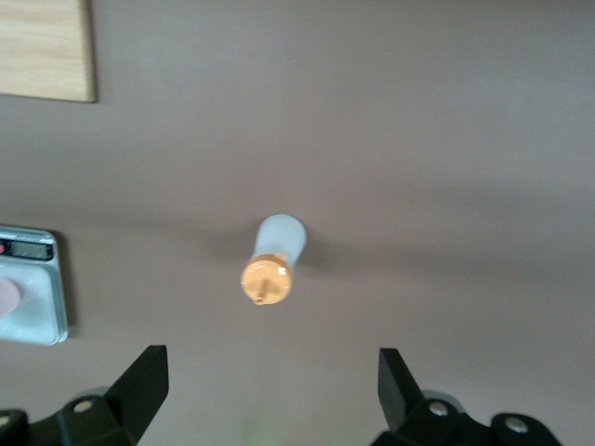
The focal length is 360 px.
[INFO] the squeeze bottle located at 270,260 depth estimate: 39.1 centimeters
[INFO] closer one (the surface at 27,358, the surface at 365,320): the surface at 365,320
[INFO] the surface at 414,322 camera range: 56.9 centimeters
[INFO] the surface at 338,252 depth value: 54.4 centimeters
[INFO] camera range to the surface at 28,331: 59.6 centimeters
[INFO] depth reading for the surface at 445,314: 55.9 centimeters
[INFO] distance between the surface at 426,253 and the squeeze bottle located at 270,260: 26.1 centimeters
